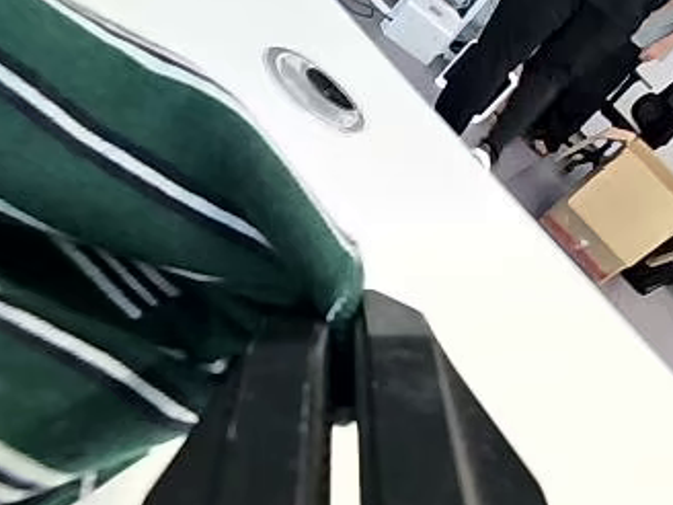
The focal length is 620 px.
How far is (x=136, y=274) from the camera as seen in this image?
0.101 meters

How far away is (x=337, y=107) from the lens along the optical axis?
40.3cm

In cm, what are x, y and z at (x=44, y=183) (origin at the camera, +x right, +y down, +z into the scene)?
(-4.4, -1.0, 9.6)

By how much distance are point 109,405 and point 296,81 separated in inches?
12.57

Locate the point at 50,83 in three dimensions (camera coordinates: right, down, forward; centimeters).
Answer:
(-4.3, -2.6, 9.5)

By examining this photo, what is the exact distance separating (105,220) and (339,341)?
41 millimetres

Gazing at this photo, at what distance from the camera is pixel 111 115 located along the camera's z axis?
0.094m

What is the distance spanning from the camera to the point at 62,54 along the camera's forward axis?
0.096 m

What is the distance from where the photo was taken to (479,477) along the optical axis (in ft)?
0.203

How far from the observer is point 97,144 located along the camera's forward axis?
94 millimetres

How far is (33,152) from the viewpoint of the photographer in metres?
0.095

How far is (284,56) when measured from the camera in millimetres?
398

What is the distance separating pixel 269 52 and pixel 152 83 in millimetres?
311

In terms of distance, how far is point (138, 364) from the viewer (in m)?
0.099

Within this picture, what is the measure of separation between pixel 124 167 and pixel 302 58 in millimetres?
343

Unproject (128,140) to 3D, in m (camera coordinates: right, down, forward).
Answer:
(-0.031, -0.017, 0.094)
